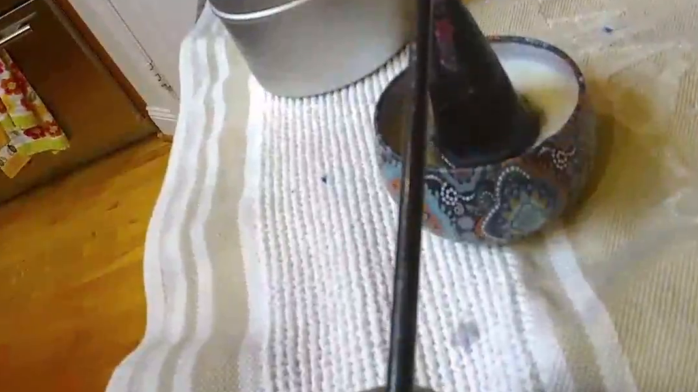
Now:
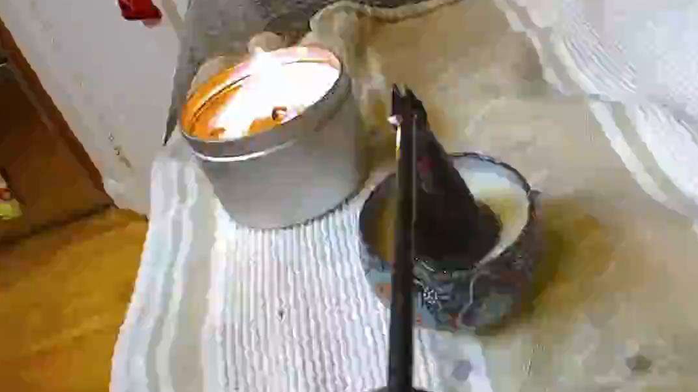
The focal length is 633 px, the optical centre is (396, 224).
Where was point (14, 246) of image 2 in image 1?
[66, 180]
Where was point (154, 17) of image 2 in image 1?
out of view
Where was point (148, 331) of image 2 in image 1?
[182, 207]
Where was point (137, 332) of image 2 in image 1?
[170, 210]
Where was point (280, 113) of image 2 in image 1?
out of view
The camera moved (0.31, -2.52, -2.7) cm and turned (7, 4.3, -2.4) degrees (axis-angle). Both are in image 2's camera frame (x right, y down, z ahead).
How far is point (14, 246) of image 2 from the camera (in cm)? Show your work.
Match in image 1: (66, 180)
Lens distortion: too large to triangulate
Depth by eye ≈ 205.7 cm
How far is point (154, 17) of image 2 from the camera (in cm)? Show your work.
Match in image 1: out of view, so can't triangulate
Depth by eye ≈ 121.8 cm
